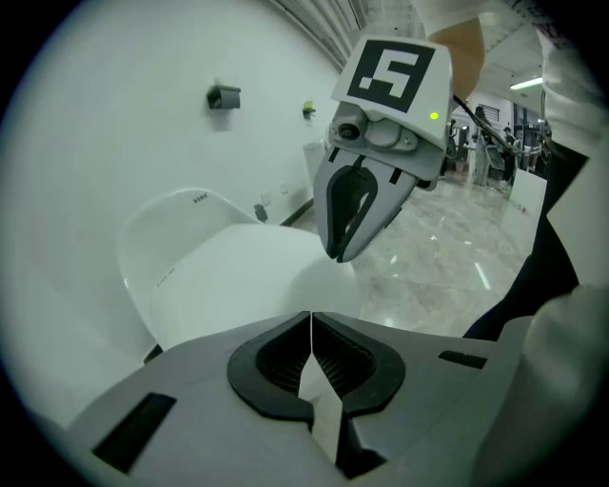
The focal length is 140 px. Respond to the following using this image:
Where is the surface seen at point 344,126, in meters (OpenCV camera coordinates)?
(0.032, -0.098, 0.103)

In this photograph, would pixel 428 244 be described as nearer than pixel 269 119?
Yes

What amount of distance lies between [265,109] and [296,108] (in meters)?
0.52

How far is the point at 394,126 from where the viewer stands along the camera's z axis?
8.8 centimetres

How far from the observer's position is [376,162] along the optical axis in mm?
112

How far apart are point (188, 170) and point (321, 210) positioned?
0.79 m

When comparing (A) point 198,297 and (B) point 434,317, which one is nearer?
(A) point 198,297

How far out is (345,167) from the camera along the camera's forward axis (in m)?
0.13

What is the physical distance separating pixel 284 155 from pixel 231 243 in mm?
1141

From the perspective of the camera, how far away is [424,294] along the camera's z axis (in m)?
0.55

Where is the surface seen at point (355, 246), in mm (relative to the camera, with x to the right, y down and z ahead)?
(44, 6, 131)

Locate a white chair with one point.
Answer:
[228,277]

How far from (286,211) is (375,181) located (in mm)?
1262

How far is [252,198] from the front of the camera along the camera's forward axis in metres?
0.95

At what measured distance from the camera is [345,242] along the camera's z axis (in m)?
0.14

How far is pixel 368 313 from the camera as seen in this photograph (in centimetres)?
55.9

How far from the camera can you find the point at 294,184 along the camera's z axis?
1.37m

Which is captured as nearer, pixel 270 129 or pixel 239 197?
pixel 239 197
